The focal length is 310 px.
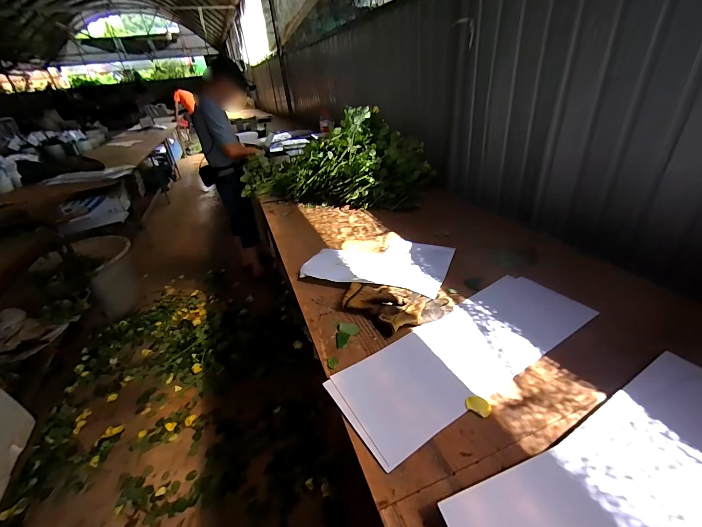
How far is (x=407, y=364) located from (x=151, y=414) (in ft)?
5.07

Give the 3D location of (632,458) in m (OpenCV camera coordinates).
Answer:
(0.426, 0.295, 0.468)

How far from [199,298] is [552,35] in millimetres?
2465

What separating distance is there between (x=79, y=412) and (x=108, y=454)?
387 millimetres

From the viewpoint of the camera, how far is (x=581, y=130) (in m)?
1.08

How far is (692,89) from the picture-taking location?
2.665 feet

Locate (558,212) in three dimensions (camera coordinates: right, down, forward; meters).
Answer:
(0.824, -0.202, 1.227)

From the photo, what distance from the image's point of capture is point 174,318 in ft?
7.00

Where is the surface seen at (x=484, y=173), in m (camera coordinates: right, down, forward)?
(0.655, -0.440, 1.520)

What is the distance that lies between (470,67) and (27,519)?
2658mm

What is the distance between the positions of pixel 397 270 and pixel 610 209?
0.78 m

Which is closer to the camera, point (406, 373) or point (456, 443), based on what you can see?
point (456, 443)

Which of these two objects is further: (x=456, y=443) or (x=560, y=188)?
(x=560, y=188)

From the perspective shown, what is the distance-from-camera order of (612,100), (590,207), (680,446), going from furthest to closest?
(590,207), (612,100), (680,446)

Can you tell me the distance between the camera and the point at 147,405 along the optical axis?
1.60 m

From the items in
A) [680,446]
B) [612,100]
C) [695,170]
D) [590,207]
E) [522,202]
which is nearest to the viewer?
[680,446]

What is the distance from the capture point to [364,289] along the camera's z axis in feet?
2.79

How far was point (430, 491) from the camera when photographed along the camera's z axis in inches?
18.30

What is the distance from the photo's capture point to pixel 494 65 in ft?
4.34

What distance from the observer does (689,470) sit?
1.469ft

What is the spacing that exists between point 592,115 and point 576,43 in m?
0.24

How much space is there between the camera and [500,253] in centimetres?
102.6
